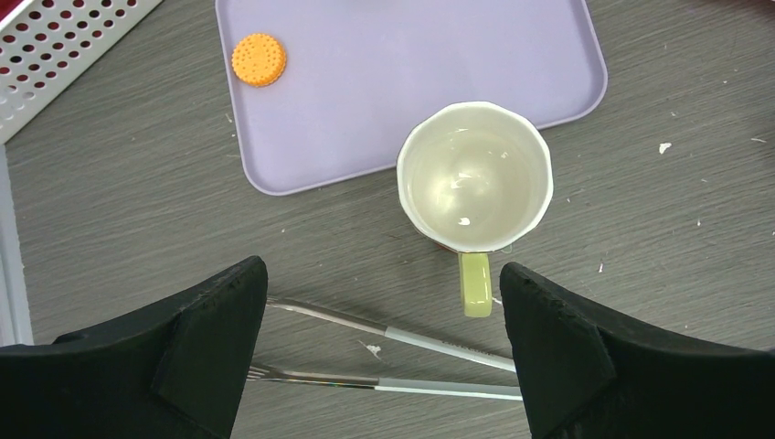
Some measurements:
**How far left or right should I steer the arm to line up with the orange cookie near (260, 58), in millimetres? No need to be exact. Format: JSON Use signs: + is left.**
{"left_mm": 111}

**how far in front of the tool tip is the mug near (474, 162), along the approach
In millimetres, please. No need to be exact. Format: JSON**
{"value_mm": 138}

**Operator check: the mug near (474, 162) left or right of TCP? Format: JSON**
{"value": "right"}

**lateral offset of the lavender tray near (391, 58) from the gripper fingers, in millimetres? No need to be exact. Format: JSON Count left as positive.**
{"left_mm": -6}

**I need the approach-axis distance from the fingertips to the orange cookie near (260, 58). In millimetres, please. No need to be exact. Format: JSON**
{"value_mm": 253}

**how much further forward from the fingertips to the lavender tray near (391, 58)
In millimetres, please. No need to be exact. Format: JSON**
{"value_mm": 247}

